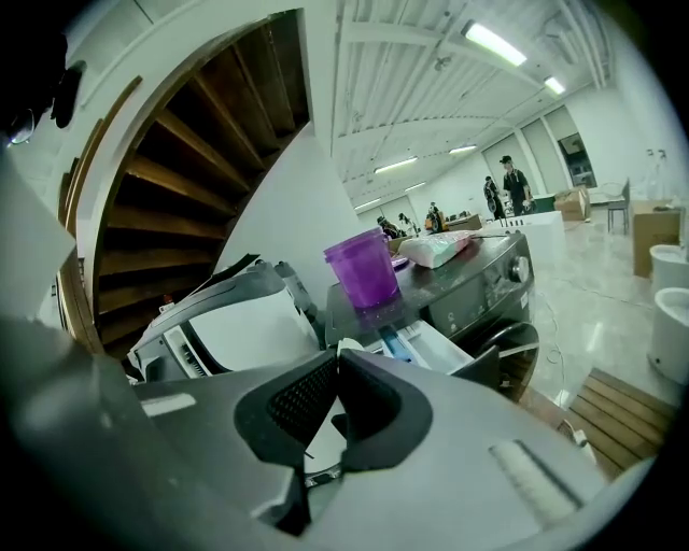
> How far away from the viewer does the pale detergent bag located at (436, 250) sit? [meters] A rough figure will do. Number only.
0.4
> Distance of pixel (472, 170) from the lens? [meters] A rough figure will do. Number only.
3.5
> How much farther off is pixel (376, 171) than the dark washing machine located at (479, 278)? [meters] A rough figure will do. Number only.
3.1
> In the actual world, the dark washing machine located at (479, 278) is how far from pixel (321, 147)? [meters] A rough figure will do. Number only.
2.0
